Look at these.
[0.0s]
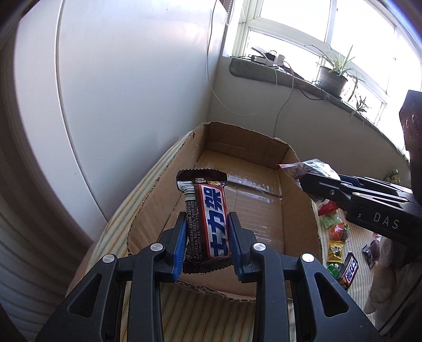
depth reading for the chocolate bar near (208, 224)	10.3 cm
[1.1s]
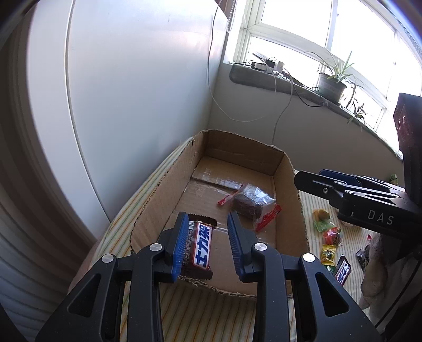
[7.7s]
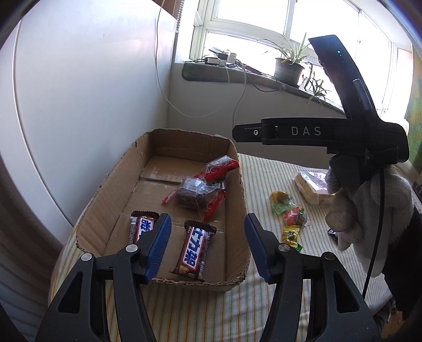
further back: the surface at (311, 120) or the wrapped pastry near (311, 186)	the wrapped pastry near (311, 186)
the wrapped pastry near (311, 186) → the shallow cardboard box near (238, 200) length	18.3 cm
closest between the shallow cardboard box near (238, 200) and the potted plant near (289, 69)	the shallow cardboard box
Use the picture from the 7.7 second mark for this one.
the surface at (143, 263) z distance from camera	6.7 cm
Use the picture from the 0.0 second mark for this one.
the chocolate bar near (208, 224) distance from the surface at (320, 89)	69.7 cm
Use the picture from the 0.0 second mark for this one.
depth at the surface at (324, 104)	49.6 cm
